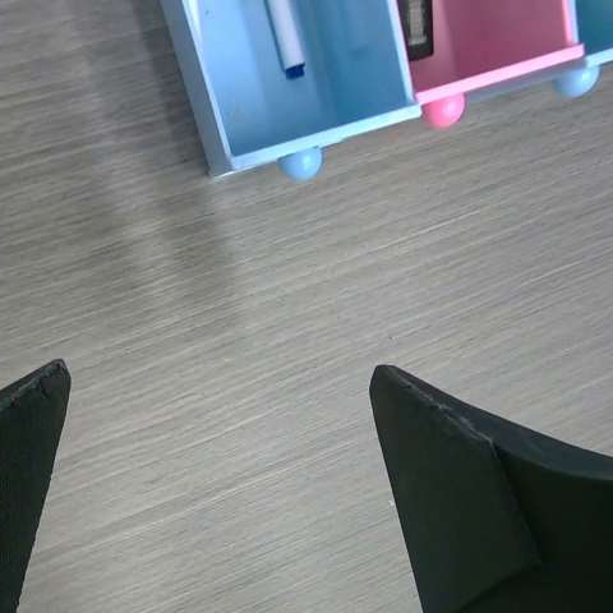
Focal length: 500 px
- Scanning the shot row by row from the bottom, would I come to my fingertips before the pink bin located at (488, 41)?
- yes
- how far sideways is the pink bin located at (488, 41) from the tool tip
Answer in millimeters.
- right 124 millimetres
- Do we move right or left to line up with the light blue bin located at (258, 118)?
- right
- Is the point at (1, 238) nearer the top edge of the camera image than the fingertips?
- yes
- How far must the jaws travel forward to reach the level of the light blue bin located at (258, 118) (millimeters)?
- approx. 147 millimetres
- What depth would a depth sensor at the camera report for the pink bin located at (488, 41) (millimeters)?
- approx. 235 millimetres
